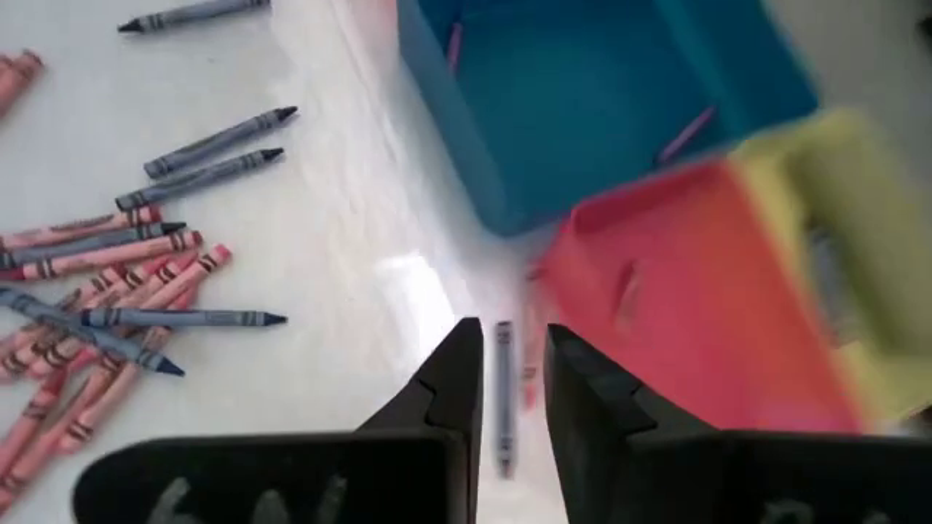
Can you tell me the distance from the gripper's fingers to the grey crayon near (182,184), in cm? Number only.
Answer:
23.9
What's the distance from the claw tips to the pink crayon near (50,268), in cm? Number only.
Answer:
25.6
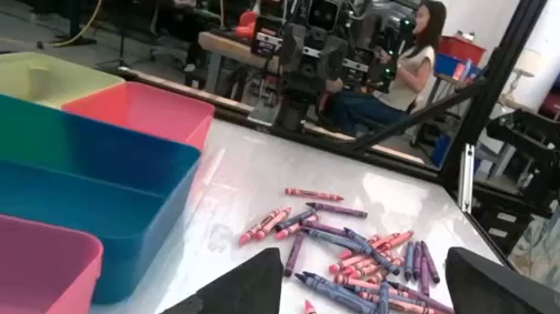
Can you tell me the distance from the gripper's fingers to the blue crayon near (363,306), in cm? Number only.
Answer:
25.6
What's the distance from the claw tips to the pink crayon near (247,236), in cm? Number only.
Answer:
30.7
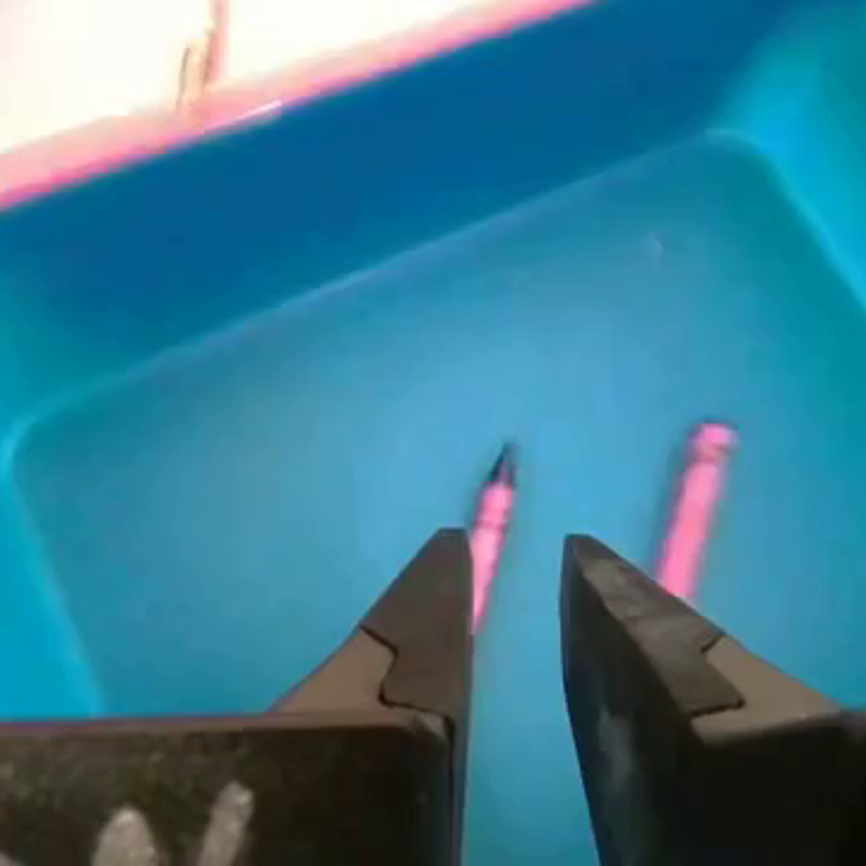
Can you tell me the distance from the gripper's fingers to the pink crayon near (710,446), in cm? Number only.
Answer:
11.6
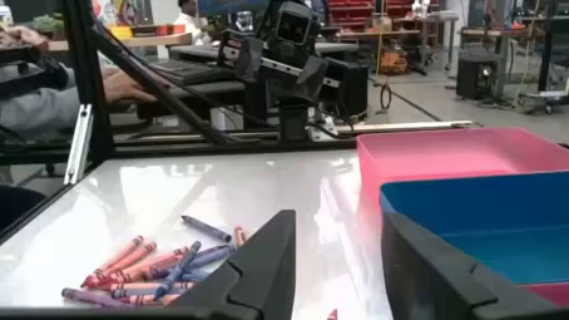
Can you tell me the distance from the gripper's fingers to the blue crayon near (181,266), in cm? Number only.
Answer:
23.7
